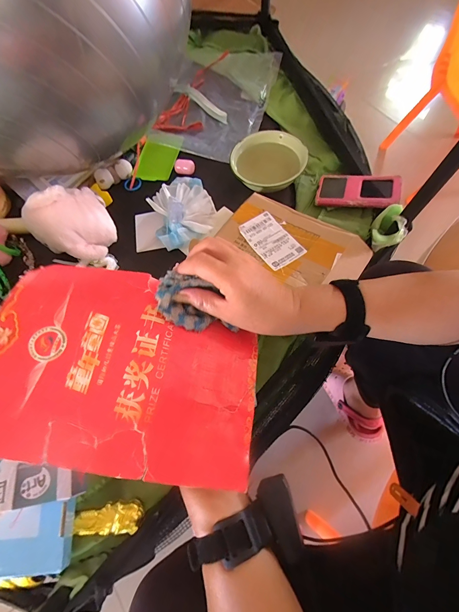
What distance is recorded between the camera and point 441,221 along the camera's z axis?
1196 millimetres

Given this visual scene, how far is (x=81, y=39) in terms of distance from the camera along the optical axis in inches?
14.92

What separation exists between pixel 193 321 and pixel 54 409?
157 millimetres

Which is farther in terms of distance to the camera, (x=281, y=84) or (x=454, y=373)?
(x=281, y=84)

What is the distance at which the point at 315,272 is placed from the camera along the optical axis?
534 millimetres

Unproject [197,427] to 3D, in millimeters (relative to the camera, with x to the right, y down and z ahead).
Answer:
(-33, 123, 303)

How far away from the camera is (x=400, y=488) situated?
0.424m

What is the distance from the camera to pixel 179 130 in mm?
792

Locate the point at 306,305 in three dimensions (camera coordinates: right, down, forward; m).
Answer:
(0.083, 0.000, 0.325)

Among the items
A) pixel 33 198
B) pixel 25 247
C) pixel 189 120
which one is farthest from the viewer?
pixel 189 120

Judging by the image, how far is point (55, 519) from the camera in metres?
0.395

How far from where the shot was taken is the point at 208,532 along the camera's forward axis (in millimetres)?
283

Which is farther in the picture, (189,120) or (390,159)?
(390,159)

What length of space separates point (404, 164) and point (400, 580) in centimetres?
144.6

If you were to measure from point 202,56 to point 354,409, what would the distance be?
1093mm

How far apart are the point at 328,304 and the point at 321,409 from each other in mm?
601

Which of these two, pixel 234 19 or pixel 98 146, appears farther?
pixel 234 19

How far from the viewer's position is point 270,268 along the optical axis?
0.549 meters

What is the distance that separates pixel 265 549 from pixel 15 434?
258mm

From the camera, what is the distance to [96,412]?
283mm

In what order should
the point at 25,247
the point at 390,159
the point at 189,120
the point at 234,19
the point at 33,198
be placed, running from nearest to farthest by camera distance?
the point at 33,198 → the point at 25,247 → the point at 189,120 → the point at 234,19 → the point at 390,159

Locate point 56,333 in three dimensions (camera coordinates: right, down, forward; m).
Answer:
(-0.178, 0.028, 0.309)

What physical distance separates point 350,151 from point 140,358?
675 mm
